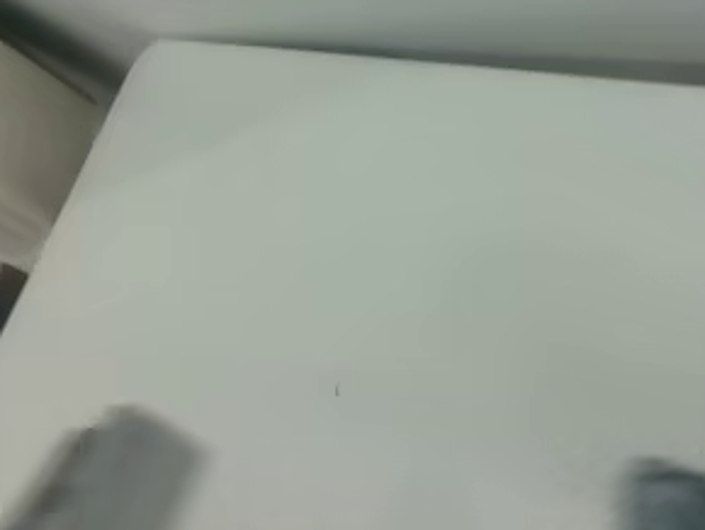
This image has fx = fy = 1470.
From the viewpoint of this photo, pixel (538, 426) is 23.5 in away.
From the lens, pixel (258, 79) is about 34.4 in away.
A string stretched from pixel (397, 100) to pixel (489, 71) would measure 2.5 in.
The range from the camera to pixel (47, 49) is 43.8 in.
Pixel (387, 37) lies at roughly 30.9 in from the camera.
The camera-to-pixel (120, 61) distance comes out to 42.5 in.
